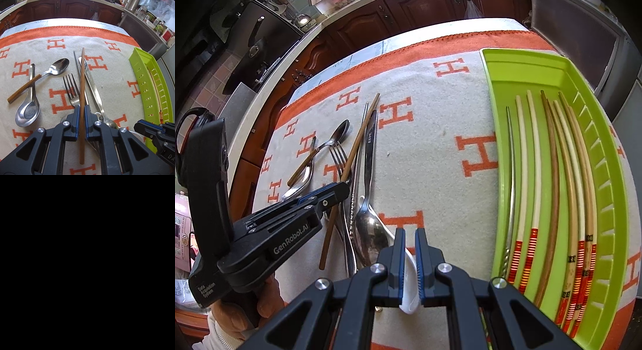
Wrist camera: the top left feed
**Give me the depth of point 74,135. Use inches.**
3 in

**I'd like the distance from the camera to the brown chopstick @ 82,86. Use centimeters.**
14 cm

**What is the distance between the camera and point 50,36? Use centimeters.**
19 cm

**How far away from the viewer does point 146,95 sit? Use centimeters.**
16 cm

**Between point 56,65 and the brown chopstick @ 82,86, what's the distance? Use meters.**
0.07 m

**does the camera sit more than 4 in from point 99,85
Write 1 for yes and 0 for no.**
1

